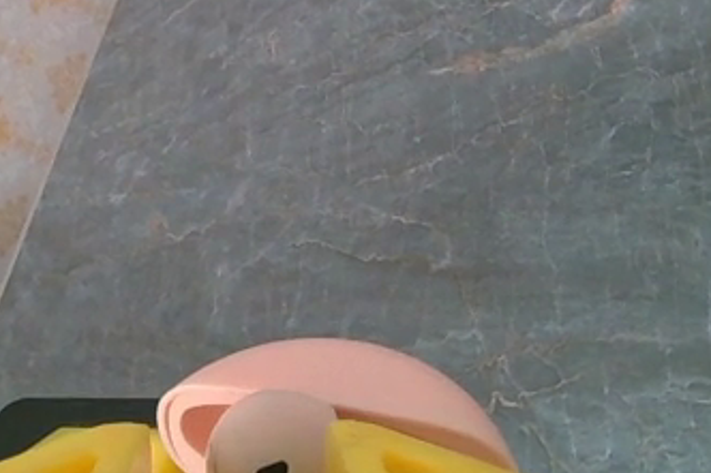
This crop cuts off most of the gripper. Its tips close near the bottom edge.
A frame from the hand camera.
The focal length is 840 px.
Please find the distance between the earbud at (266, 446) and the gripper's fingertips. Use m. approximately 0.004 meters
